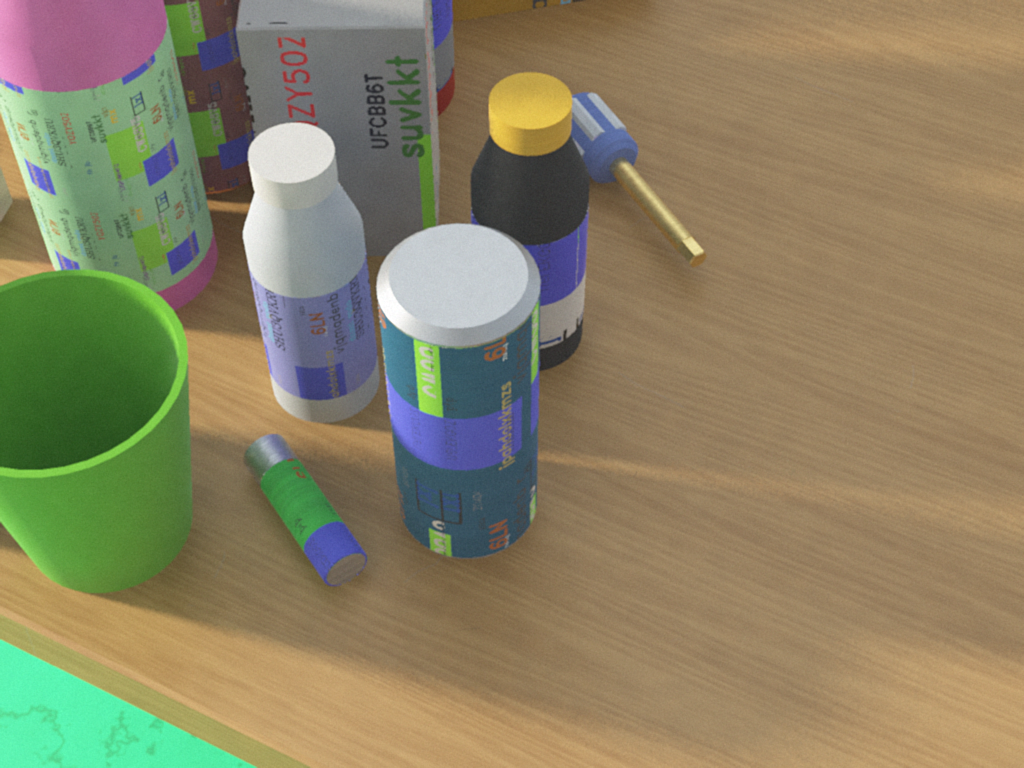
How far off is the battery at (305, 510) from the screwdriver at (617, 164)? In centimeters, please. Use a full sentence. In the real scene, the screwdriver at (617, 164) and the battery at (305, 510) are separated by 22.2cm, point to point.
Has the battery at (305, 510) got more than 30cm of space between it and the camera? True or false? True.
Judge whether the bottle at (310, 277) lies more than 40cm away from the camera. True or false? True.
Does the camera see the screwdriver at (617, 164) from a shorter distance than the cup at (79, 408)? True or false? False.
is the surface at (751, 733) closer than 120cm to the camera
True or false? True.
From where this photo was taken, how far away is the surface at (792, 497)? In centimeters, please. Use a full sentence. From the lens, the surface at (792, 497) is about 62.1cm away.
Along the viewing direction, how far away is the surface at (505, 149)? In centimeters, please. Use a full sentence. The z-distance from the camera to the surface at (505, 149) is 57.5cm.
